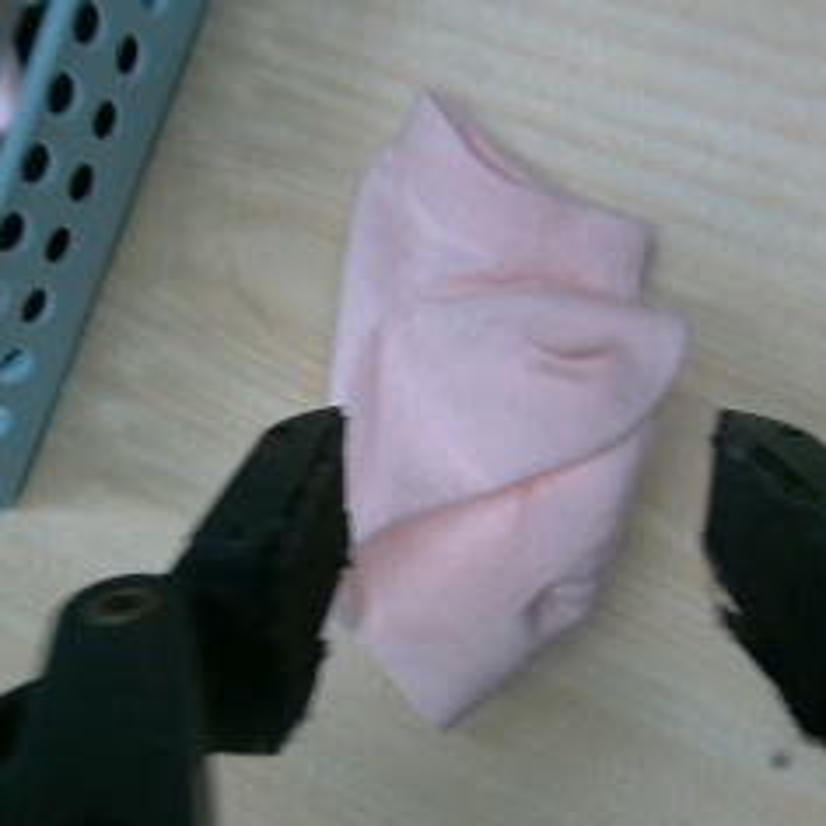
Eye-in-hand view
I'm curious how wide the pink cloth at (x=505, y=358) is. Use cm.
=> 7.2 cm.
